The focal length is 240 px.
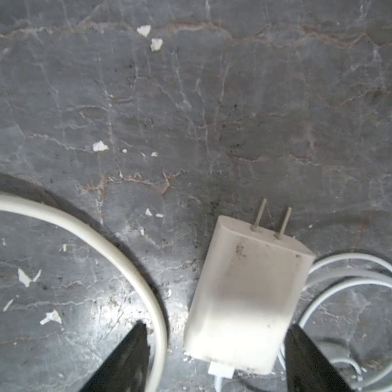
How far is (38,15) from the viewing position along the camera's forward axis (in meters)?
0.11

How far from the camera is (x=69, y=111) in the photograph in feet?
0.39

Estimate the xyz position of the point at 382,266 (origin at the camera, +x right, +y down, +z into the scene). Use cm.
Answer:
(10.6, 3.8, 12.4)

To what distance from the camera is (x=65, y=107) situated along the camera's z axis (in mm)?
117

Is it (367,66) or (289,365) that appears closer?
(289,365)

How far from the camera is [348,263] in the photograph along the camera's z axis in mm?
124

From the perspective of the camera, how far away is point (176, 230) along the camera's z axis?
0.409 ft

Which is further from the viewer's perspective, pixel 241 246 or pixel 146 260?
pixel 146 260

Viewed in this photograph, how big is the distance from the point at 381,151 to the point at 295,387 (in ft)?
0.36

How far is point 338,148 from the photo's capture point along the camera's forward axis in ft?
0.38

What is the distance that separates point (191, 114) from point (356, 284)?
12.6 cm

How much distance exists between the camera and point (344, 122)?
0.11 m

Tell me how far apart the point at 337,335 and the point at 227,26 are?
16.7cm

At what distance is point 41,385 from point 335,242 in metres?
0.18

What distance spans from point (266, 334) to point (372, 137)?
0.349 feet

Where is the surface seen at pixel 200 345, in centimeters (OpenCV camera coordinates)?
(0.2, 6.4, 10.7)

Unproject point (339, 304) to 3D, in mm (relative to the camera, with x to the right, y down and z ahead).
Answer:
(83, 59, 128)

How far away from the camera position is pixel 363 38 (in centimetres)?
10.7

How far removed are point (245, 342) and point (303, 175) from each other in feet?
0.27

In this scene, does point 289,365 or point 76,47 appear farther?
point 76,47

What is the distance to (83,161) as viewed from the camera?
4.76 inches
